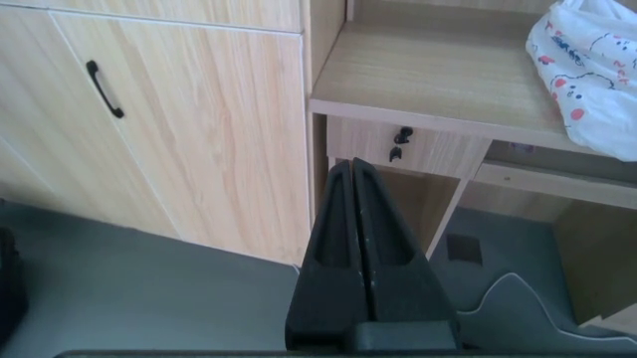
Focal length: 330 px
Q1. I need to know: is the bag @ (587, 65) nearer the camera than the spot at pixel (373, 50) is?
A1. yes

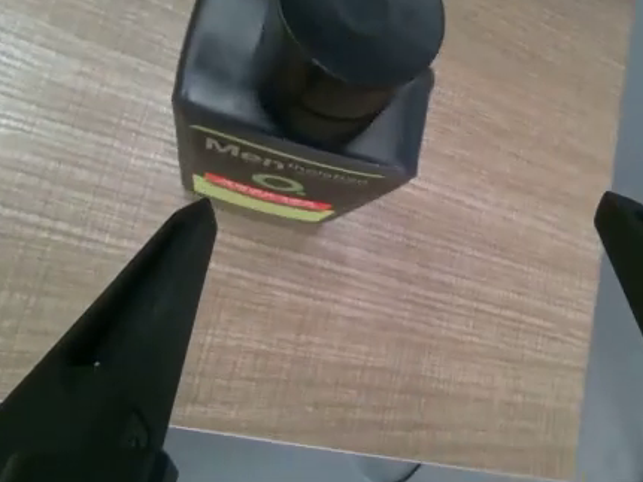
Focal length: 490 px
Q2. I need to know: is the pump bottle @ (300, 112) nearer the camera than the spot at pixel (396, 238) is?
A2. yes

